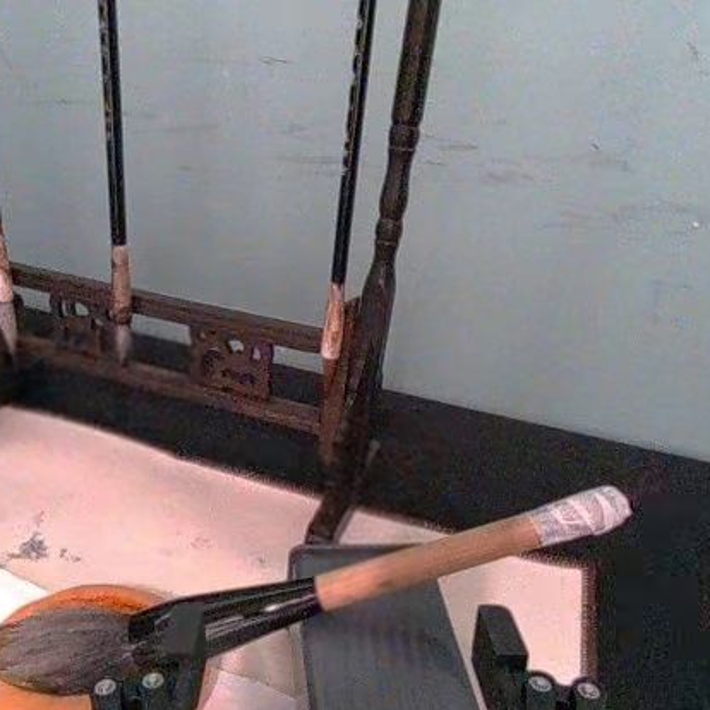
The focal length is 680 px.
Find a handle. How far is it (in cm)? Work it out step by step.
Pixel: (597, 510)
Endpoints: (318, 591), (628, 502)
Span in pixels = √((628 − 318)² + (591 − 502)²) = 323 px
Physical span ≈ 11.4 cm
Depth = focal length × physical span / span in pixels = 680 × 11.4 / 323 = 24.0 cm
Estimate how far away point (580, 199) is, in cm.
42.1
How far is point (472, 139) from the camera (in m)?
0.426
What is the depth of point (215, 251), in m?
0.527
